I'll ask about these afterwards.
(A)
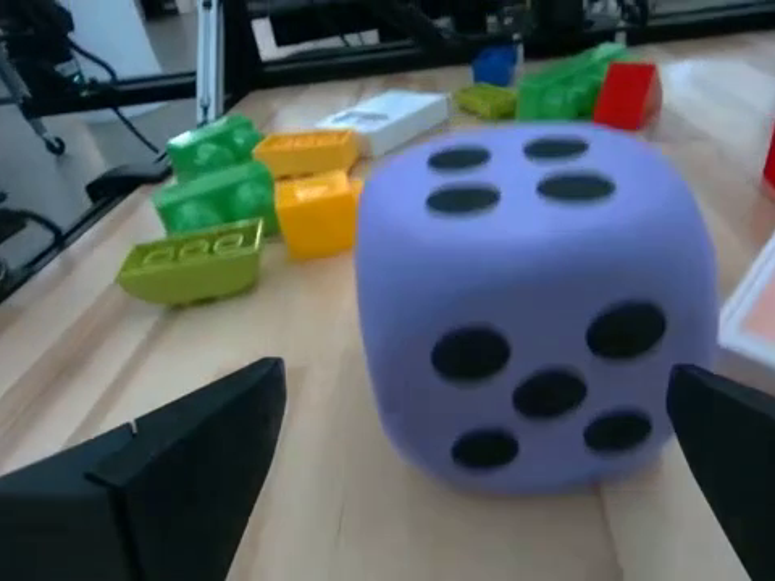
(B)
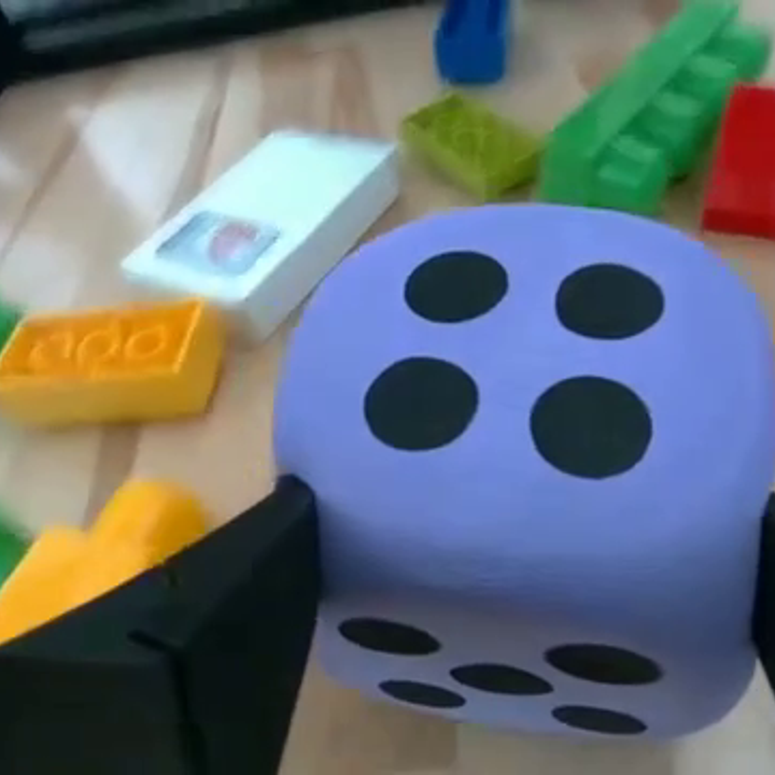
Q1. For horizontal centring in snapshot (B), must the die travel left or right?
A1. left

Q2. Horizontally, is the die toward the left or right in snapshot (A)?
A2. right

